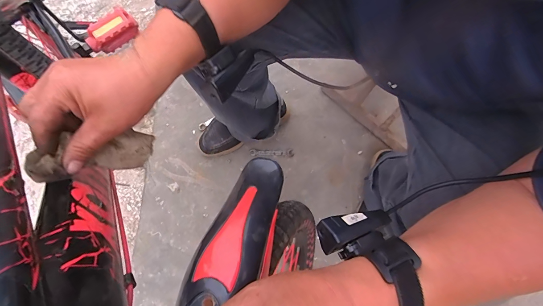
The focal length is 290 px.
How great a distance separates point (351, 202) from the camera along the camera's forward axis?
0.78m

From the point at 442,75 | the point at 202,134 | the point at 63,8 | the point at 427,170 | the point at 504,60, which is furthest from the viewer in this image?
the point at 63,8

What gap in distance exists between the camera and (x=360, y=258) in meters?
0.24

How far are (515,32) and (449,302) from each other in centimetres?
20.6

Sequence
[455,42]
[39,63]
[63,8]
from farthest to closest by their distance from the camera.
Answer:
[63,8]
[39,63]
[455,42]

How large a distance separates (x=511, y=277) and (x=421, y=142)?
213 mm

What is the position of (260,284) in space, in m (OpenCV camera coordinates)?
(-0.009, 0.103, 0.225)

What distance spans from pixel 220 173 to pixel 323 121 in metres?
0.33

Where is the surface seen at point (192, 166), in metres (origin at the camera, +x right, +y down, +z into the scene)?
(-0.217, 0.036, 0.786)

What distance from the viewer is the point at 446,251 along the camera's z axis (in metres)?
0.23

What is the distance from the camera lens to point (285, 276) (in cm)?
23.0

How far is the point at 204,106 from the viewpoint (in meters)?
0.82

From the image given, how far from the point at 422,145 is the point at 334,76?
1.525 feet

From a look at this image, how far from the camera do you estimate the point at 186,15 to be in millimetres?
283

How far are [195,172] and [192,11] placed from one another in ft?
1.80

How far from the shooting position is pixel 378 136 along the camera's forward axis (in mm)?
788

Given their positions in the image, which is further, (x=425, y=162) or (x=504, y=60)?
(x=425, y=162)

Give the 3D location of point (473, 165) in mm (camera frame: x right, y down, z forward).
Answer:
(240, 15, 341)

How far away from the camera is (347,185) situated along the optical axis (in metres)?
0.78

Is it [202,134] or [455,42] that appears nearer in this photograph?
[455,42]

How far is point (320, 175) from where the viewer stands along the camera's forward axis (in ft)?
2.57

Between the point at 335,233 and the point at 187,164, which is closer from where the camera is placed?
the point at 335,233

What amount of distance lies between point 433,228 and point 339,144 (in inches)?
22.18
